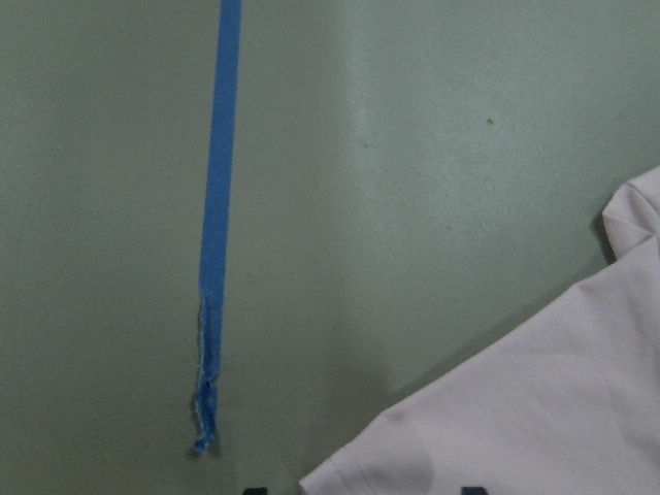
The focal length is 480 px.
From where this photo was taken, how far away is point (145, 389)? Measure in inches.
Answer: Maybe 6.8 in.
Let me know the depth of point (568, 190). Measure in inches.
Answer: Roughly 8.5 in.
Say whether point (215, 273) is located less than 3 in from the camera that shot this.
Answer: nope
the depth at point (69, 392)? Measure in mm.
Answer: It's 171 mm away.
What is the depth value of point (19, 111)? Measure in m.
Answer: I'd say 0.200 m.
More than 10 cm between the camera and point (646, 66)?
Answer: yep
